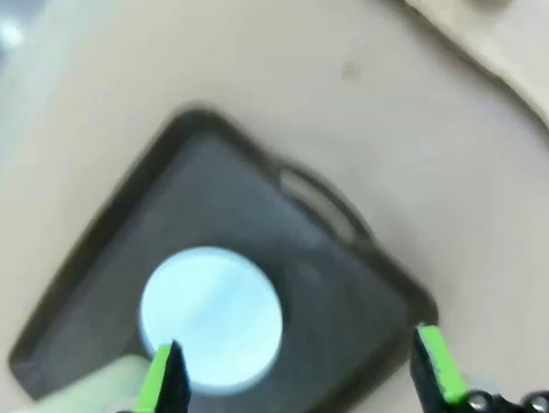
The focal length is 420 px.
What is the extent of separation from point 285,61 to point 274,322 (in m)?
0.219

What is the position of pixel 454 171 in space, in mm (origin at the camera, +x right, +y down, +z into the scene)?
(153, -30, 333)

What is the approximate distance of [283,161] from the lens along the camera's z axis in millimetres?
336

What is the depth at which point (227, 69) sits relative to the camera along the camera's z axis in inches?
14.19

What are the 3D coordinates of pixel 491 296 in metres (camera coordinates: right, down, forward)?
(0.193, 0.080, 0.332)

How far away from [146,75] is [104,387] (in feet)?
0.928

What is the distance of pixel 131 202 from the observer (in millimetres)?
369

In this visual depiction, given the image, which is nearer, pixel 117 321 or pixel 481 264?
pixel 481 264

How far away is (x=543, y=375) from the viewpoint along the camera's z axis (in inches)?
12.77

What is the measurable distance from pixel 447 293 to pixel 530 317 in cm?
8.9

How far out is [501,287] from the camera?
0.330m

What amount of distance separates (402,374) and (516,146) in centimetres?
22.8

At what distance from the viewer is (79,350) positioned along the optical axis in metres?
0.397

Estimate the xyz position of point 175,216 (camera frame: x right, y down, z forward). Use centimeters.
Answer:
(-8.9, 0.9, 37.0)

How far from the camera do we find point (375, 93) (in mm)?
341

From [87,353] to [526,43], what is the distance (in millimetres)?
528

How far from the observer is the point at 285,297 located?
0.357m

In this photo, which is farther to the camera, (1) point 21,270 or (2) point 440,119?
(1) point 21,270

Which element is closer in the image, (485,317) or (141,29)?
(485,317)

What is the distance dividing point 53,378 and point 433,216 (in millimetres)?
439

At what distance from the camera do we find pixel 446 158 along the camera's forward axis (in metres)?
0.334
